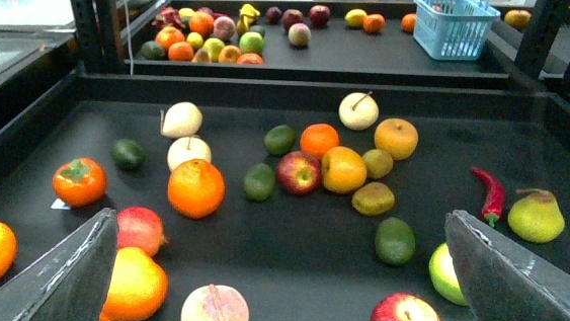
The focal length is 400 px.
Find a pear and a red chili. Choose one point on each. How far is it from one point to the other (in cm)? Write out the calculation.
Pear: pixel (536, 215), depth ~ 62.3 cm
Red chili: pixel (489, 191), depth ~ 71.4 cm
Difference across the image ~ 2.9 cm
Depth difference = 71.4 - 62.3 = 9.1 cm
Straight-line distance = sqrt(difference across the image**2 + depth difference**2) = sqrt(2.9**2 + 9.1**2) = 9.6 cm
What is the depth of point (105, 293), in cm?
9.5
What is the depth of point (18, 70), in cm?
90.9
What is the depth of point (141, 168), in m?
0.82
